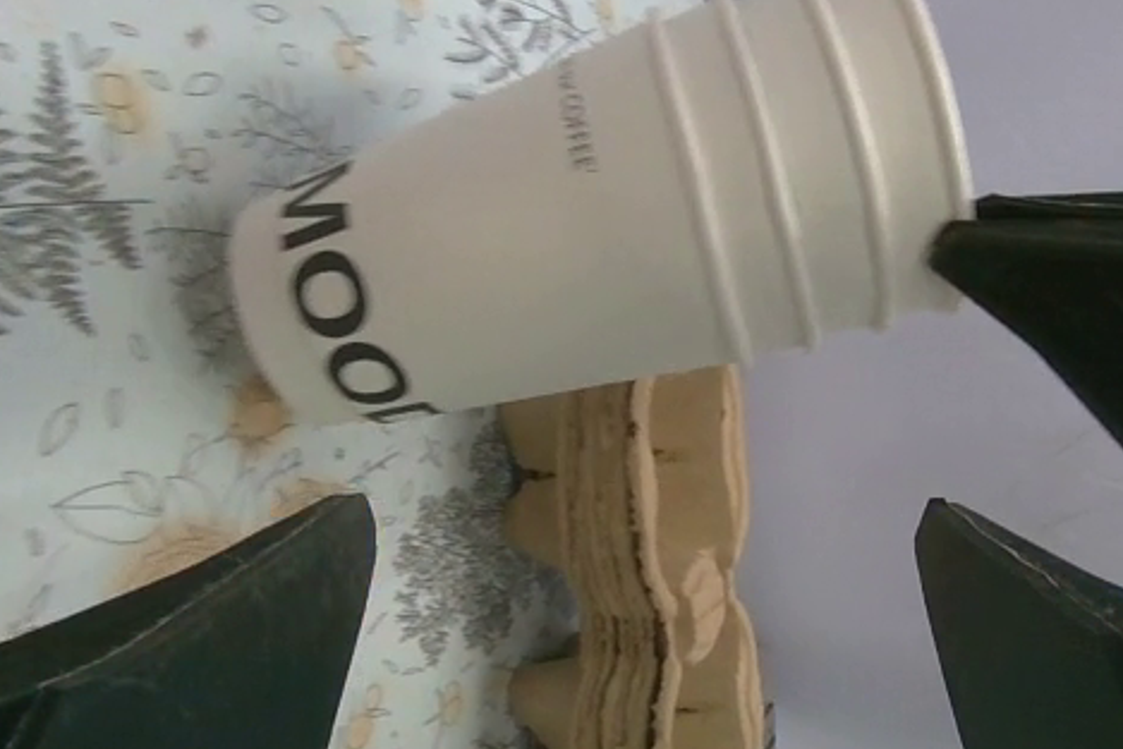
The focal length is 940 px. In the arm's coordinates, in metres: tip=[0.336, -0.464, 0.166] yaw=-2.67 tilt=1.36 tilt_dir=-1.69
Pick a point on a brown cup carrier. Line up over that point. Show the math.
Brown cup carrier: pixel (642, 719)
Going straight down, the gripper lands at: (58, 508)
Offset right in the image ≈ 0.158 m
Offset up in the image ≈ -0.074 m
Image right, in the arm's axes = (cos(yaw), sin(yaw)) = (cos(-2.67), sin(-2.67)) = (-0.891, -0.454)
Image up, in the arm's axes = (-sin(yaw), cos(yaw)) = (0.454, -0.891)
Move = offset right × image right + offset up × image up = 0.158 × (-0.891, -0.454) + (-0.074) × (0.454, -0.891) = (-0.174, -0.006) m
Target = tip + move = (0.336, -0.464) + (-0.174, -0.006) = (0.162, -0.470) m
Length of the move = √((-0.174)² + (-0.006)²) = 0.174 m
Lined up before moving (within 0.02 m)? 0.174 ≥ 0.02, so no
